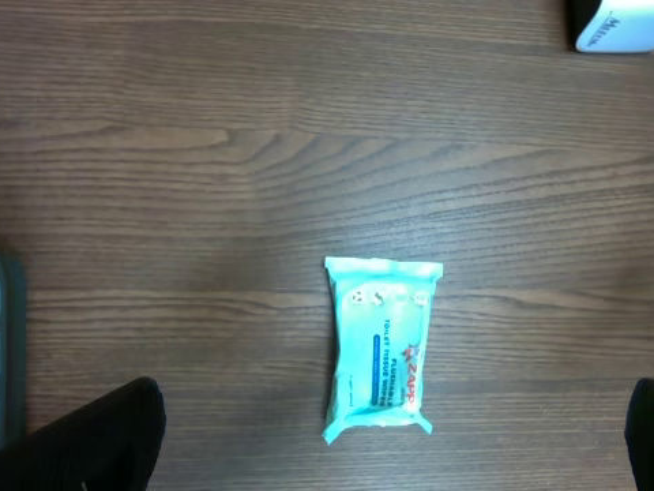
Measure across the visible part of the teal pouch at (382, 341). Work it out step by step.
Physical span ≈ 12.0 cm
Endpoints: (381, 425), (384, 259)
Apparent span = √((384 − 381)² + (425 − 259)²) = 166 px
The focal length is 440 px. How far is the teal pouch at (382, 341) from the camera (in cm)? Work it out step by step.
Depth = focal length × physical span ÷ apparent span = 440 × 12.0 ÷ 166 = 31.8 cm
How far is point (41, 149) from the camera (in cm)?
31.5
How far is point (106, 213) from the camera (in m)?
0.318
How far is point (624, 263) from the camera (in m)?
0.377
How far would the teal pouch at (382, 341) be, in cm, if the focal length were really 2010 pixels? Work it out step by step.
Depth = focal length × physical span ÷ apparent span = 2010 × 12.0 ÷ 166 = 145.3 cm
